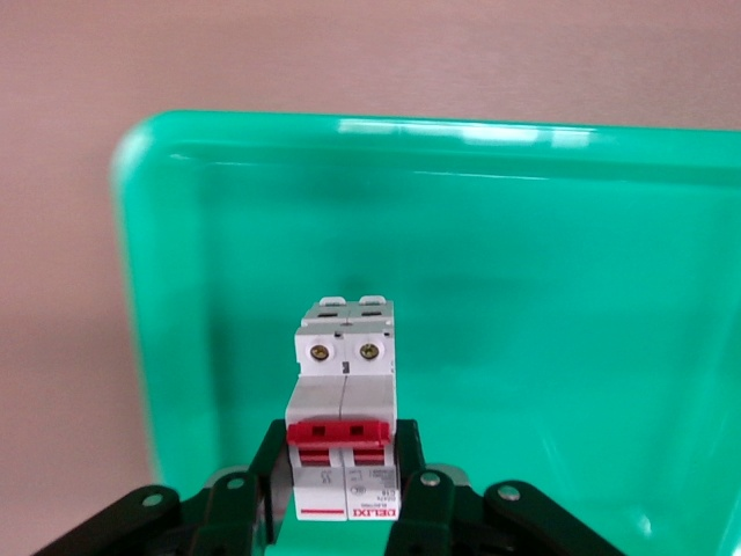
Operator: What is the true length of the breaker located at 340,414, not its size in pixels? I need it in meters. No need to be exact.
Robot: 0.08 metres
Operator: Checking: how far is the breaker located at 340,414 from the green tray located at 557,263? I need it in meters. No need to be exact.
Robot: 0.14 metres
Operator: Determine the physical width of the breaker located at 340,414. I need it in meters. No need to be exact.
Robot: 0.04 metres
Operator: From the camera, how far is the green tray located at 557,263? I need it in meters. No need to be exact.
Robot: 0.23 metres
